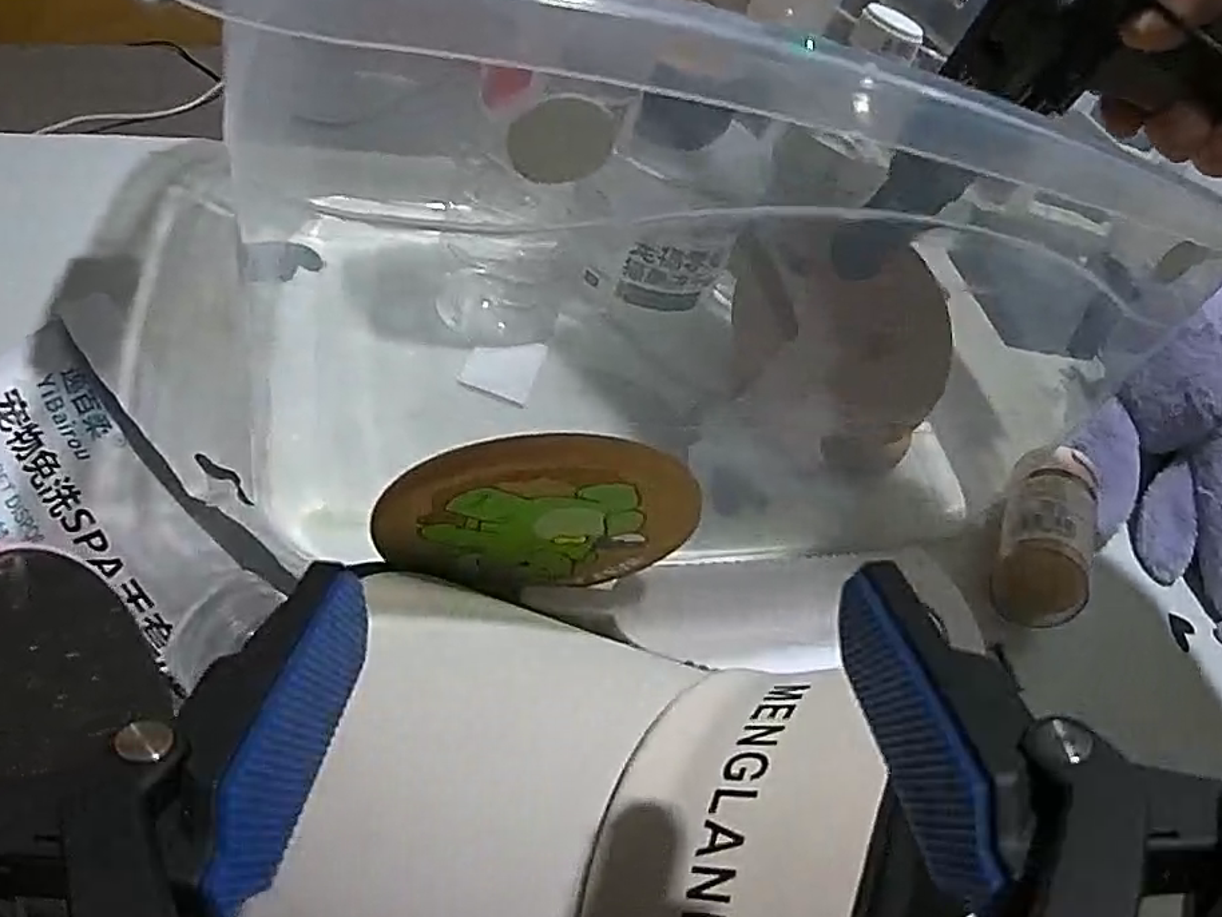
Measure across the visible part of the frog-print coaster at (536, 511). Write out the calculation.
Actual span: about 9.5 cm
Edge pixels: (370, 534), (701, 494)
Apparent span = sqrt((701 - 370)^2 + (534 - 494)^2) = 333 px
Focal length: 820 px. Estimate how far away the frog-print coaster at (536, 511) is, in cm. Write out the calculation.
Distance from the camera = focal length * actual span / apparent span = 820 * 9.5 / 333 = 23.4 cm
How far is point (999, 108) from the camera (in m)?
0.147
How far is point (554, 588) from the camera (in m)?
0.264
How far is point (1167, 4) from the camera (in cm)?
16.7
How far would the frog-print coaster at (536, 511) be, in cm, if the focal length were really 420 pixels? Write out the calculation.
Distance from the camera = focal length * actual span / apparent span = 420 * 9.5 / 333 = 12.0 cm
